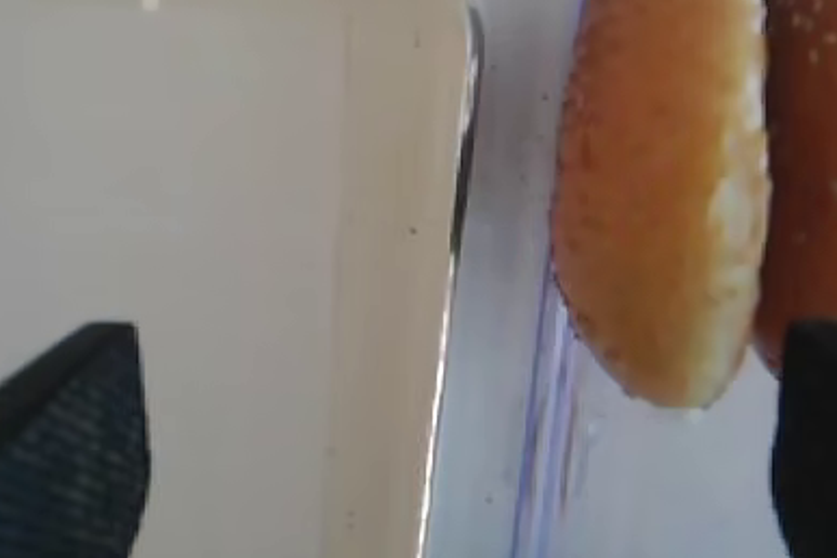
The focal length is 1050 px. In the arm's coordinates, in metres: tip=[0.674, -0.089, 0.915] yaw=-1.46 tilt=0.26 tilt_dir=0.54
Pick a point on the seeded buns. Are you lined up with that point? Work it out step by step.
Seeded buns: pixel (781, 133)
Going straight down, the gripper lands at: (516, 209)
Gap right in the image ≈ 0.045 m
Gap up in the image ≈ 0.026 m
Image right, in the arm's axes = (cos(yaw), sin(yaw)) = (cos(-1.46), sin(-1.46)) = (0.111, -0.994)
Image up, in the arm's axes = (-sin(yaw), cos(yaw)) = (0.994, 0.111)
Move = gap right * image right + gap up * image up = 0.045 * (0.111, -0.994) + 0.026 * (0.994, 0.111) = (0.031, -0.042) m
Goal = tip + move = (0.674, -0.089) + (0.031, -0.042) = (0.705, -0.131) m
Length of the move = sqrt(0.031^2 + (-0.042)^2) = 0.052 m
Lined up (within 0.02 m)? 0.052 >= 0.02, so no
